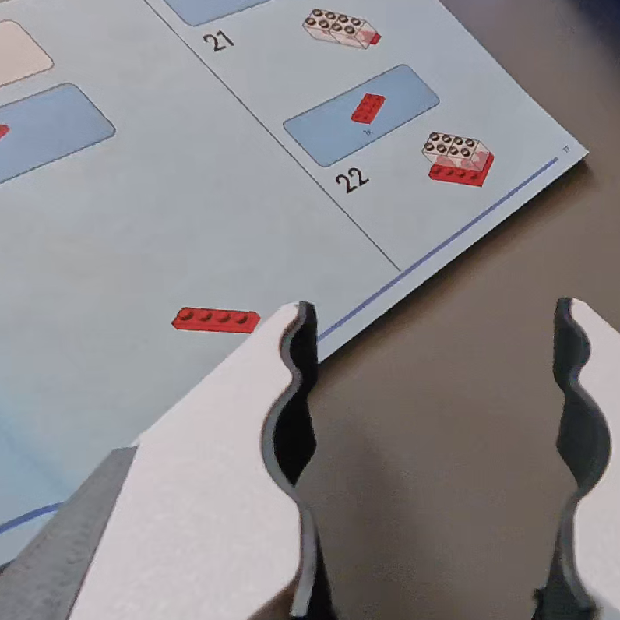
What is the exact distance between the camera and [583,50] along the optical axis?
0.814ft

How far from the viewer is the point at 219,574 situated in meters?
0.07

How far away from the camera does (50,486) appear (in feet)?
0.44

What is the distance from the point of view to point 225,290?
0.551 ft

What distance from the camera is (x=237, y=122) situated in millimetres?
194

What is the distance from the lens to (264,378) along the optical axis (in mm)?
109

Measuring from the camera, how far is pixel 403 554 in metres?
0.14

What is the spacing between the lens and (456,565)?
145mm

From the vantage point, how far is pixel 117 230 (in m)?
0.17
